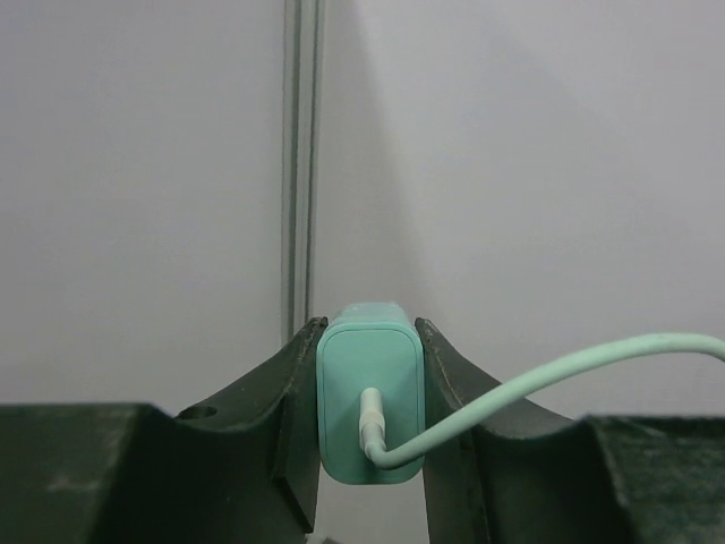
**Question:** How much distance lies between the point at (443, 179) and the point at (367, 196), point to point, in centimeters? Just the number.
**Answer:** 8.9

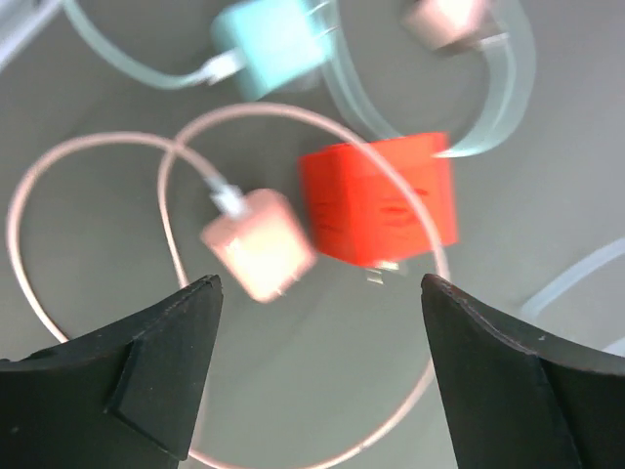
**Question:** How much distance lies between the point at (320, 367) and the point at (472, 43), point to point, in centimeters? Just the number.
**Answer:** 23.3

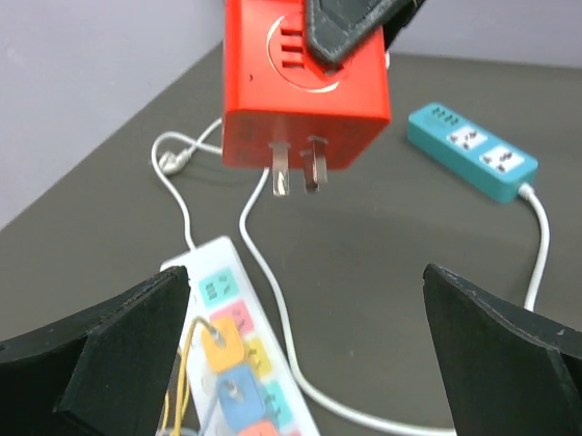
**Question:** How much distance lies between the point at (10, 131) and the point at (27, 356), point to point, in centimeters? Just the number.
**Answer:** 59.8

